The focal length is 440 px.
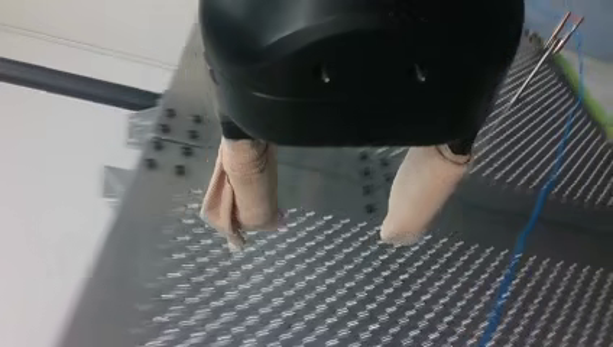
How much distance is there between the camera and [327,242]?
45.7 centimetres

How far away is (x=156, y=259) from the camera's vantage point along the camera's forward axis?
381 mm

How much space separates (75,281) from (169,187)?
0.121 metres

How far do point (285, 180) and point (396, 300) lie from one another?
0.180 metres

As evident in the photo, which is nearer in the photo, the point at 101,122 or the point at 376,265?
the point at 376,265

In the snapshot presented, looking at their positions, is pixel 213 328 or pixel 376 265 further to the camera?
pixel 376 265

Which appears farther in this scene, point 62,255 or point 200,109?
point 200,109

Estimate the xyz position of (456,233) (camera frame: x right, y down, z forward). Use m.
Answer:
(0.174, 0.056, 0.529)

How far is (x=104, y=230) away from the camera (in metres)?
0.387

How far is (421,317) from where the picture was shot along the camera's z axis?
0.425 metres

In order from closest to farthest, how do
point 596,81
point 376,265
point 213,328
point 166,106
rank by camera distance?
point 213,328, point 376,265, point 166,106, point 596,81

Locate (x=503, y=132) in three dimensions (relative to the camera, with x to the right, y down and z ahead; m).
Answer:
(0.326, -0.093, 0.746)

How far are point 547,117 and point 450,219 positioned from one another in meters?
0.441

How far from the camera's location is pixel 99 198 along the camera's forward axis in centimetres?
43.9

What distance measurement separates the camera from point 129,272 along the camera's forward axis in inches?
14.38

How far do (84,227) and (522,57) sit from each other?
3.311 feet

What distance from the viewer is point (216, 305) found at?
0.367 meters

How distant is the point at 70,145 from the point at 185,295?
0.230m

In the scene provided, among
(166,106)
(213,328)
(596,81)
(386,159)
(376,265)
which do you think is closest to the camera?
(213,328)

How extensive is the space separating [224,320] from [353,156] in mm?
289

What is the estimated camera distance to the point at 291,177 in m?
0.512

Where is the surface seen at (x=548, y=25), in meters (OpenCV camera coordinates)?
(0.684, -0.467, 1.270)

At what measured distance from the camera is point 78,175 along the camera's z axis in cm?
44.8
